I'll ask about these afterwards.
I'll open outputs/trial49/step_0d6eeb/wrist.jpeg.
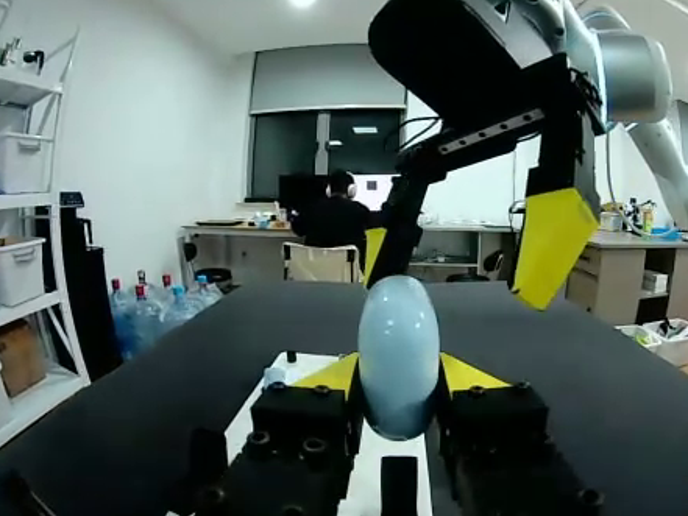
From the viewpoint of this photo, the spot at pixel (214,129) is 282 cm away.
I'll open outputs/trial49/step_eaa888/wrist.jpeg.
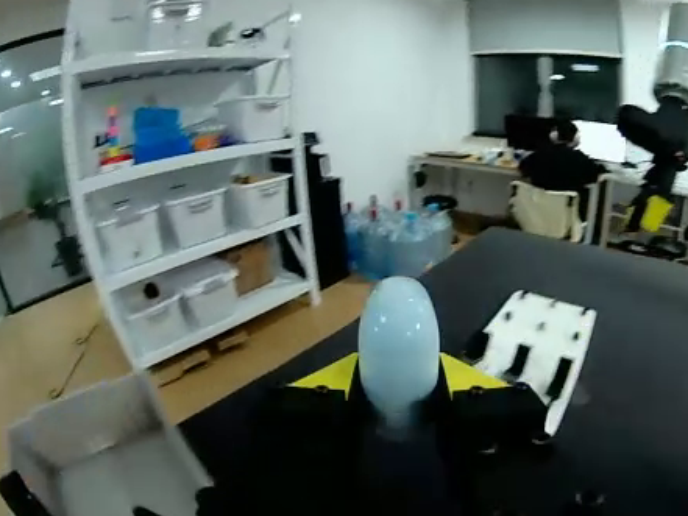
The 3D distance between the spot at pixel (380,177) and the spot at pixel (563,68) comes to 201 cm.
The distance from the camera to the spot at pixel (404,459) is 29 cm.
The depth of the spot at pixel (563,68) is 208 cm.
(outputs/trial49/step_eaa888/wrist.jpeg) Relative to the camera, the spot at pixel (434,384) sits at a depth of 9 cm.
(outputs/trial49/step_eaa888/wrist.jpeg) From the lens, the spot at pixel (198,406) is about 129 cm away.
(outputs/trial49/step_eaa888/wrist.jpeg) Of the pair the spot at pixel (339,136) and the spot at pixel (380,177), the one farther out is the spot at pixel (380,177).
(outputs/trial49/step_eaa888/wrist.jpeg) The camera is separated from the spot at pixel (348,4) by 196 cm.
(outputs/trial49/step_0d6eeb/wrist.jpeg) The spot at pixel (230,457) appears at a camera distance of 20 cm.
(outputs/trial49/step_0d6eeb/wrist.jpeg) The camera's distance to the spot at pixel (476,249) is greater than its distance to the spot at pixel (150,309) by 93 cm.
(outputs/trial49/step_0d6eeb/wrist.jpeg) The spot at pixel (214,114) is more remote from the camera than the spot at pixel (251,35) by 37 cm.
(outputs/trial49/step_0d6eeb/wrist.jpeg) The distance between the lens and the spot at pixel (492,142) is 16 cm.
